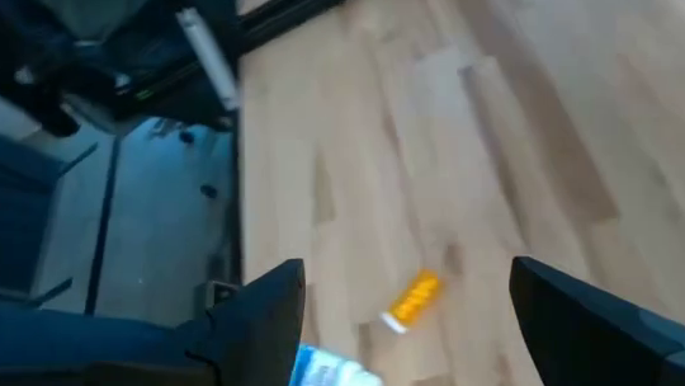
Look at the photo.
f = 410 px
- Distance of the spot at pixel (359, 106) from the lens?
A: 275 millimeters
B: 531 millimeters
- B
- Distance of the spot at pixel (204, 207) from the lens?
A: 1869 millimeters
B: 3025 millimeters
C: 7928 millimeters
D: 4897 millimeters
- A
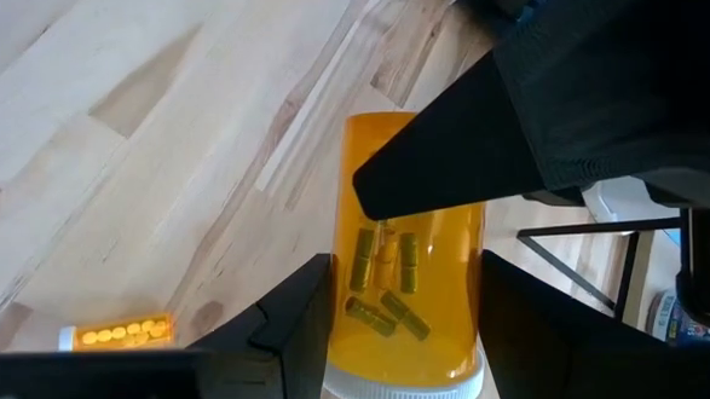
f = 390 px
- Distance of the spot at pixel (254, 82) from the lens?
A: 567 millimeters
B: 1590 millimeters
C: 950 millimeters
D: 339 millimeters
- D
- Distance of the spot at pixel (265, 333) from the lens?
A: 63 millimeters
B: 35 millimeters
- A
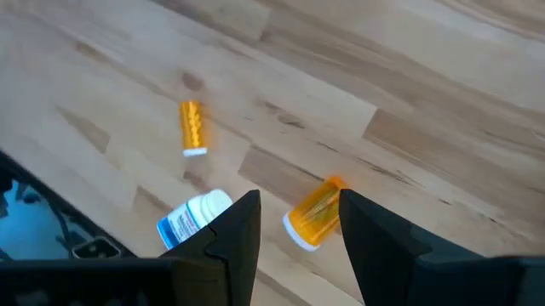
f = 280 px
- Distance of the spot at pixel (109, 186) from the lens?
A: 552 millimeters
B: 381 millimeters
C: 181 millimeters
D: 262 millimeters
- B
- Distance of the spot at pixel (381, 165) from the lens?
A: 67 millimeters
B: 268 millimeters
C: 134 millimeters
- B
